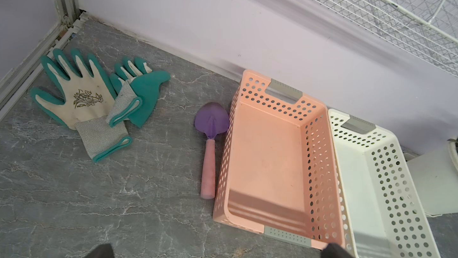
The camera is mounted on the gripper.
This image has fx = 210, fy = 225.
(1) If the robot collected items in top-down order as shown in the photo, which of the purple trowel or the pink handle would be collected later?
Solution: the pink handle
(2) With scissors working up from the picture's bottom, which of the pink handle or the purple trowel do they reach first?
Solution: the pink handle
